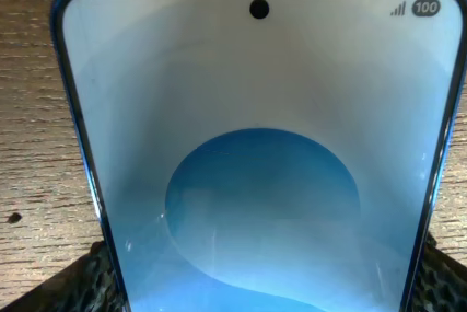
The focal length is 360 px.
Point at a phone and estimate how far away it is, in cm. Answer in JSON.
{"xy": [263, 87], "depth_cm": 6.6}
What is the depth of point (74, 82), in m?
0.066
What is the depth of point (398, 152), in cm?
7.1
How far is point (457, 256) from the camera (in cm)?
9.7
